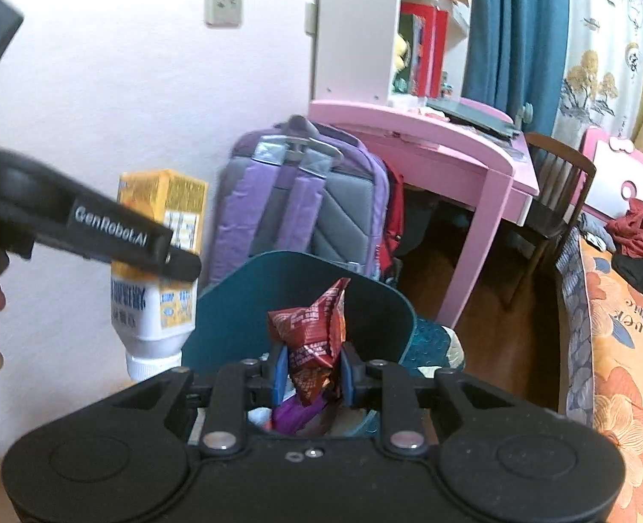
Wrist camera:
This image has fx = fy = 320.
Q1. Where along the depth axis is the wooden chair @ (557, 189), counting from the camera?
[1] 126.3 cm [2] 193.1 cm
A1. 1

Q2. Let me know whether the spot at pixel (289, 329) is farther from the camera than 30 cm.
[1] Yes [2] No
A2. 2

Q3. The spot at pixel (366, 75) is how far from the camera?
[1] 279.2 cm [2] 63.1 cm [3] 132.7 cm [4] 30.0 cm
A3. 2

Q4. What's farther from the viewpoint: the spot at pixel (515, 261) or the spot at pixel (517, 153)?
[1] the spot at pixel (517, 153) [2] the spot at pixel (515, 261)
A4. 2

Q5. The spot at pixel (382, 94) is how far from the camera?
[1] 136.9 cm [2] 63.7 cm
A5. 2

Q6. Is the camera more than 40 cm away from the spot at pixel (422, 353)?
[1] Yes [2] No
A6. 1

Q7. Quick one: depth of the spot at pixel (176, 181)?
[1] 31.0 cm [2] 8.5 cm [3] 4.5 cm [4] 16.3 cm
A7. 4

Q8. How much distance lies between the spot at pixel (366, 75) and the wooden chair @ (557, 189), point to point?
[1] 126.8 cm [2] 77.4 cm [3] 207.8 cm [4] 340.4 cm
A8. 1

